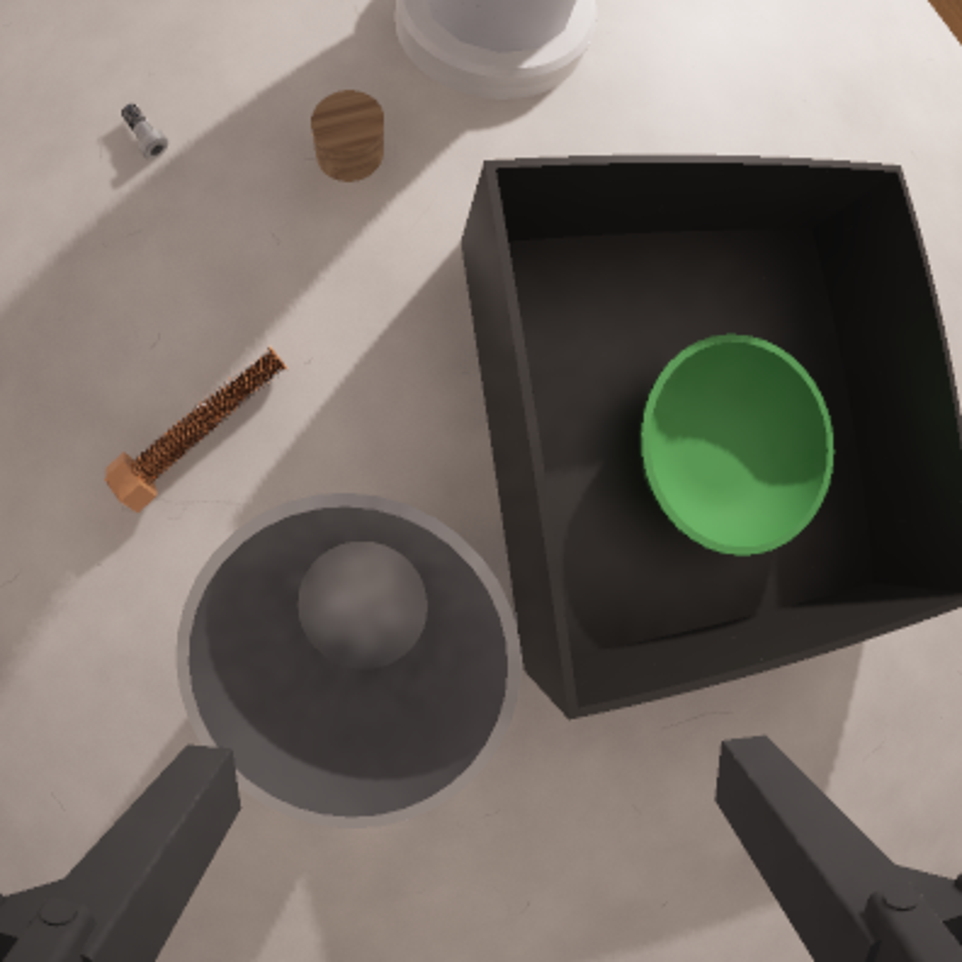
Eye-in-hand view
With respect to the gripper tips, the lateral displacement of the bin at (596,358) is 4.8 cm to the right.
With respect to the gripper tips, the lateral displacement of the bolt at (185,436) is 10.5 cm to the left.
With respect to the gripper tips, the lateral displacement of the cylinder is 4.7 cm to the left.
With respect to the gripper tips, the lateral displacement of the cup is 4.7 cm to the left.
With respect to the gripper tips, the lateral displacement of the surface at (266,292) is 8.1 cm to the left.
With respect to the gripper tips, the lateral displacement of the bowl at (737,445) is 10.7 cm to the right.
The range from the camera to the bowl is 28.1 cm.
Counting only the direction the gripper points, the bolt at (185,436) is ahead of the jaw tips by 13.2 cm.
